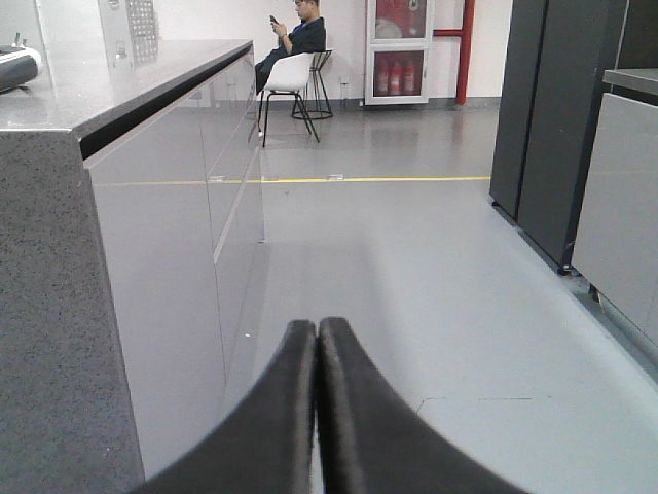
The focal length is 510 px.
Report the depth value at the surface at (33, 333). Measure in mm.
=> Maybe 582mm.
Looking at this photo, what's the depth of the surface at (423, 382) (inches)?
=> Depth: 60in.
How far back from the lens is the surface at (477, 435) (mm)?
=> Looks like 1318mm.
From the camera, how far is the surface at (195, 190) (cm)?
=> 100cm, roughly.
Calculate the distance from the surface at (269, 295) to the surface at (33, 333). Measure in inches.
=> Close to 56in.
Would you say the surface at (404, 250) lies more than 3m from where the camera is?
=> Nope
